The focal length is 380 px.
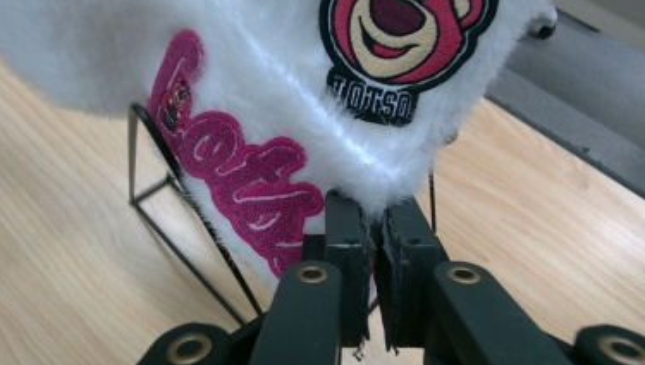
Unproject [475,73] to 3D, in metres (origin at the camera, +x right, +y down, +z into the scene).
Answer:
(0.037, -0.026, 0.088)

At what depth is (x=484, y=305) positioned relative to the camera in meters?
0.060

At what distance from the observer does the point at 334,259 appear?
0.257 ft

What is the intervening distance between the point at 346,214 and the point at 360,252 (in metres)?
0.016

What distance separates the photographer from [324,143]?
0.326ft

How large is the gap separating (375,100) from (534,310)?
277mm

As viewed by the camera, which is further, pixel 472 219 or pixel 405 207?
pixel 472 219

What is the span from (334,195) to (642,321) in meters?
0.339

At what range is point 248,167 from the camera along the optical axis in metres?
0.115

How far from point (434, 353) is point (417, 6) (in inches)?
2.96

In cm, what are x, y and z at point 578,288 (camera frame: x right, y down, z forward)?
(21.6, 8.9, 30.4)

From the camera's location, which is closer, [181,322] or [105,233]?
[181,322]

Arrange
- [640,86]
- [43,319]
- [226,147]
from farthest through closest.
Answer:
[640,86] → [43,319] → [226,147]

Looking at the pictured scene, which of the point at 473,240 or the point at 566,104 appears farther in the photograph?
the point at 566,104

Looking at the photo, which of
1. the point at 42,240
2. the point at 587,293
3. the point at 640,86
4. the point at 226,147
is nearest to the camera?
the point at 226,147

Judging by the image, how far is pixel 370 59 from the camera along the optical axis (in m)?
0.091

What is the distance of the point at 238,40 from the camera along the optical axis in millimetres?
97

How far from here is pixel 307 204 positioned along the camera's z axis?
0.112 m

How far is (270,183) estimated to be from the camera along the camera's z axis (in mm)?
114

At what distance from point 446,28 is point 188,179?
0.092 metres

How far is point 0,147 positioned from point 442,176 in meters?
0.379

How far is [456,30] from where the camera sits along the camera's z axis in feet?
0.280

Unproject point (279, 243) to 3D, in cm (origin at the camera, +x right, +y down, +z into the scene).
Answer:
(-1.4, 2.0, 12.3)
